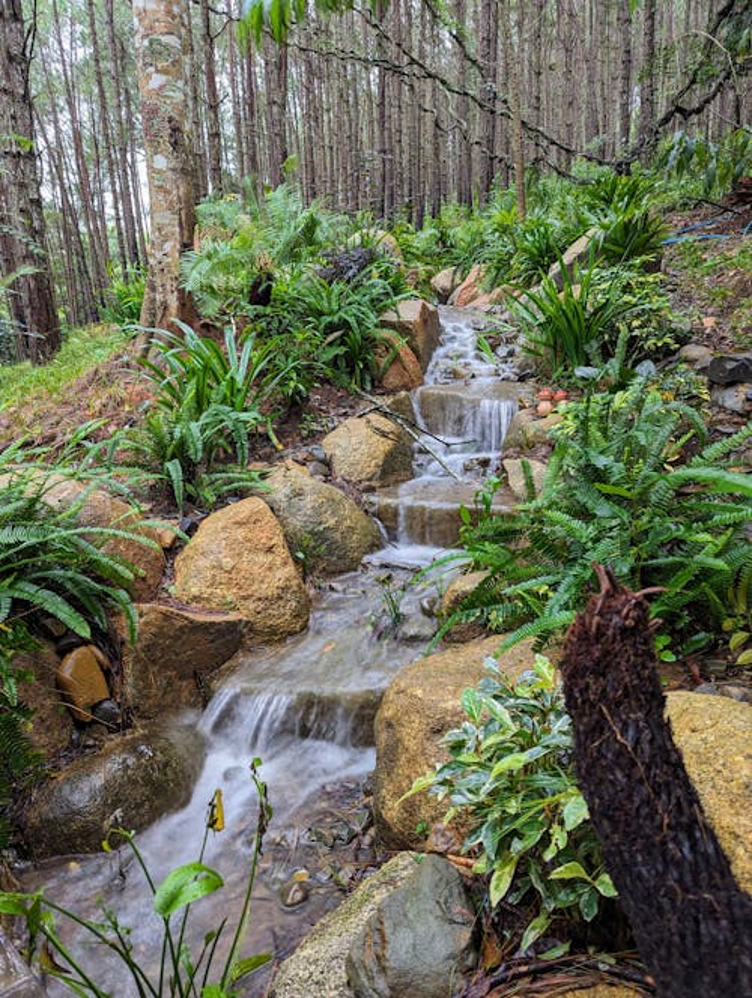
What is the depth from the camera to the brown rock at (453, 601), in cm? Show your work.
Edges: (464, 573), (461, 643)
Physical span across the view ≈ 33.6 cm
Apparent span = √((464 - 461)² + (643 - 573)²) = 70 px
Focal length ≈ 640 px
Depth = focal length · physical span / apparent span = 640 · 33.6 / 70 = 307.2 cm
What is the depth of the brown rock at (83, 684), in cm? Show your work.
Edges: (78, 646), (88, 722)
Physical span across the view ≈ 35.3 cm
Apparent span = √((88 - 78)² + (722 - 646)²) = 77 px
Depth = focal length · physical span / apparent span = 640 · 35.3 / 77 = 293.4 cm
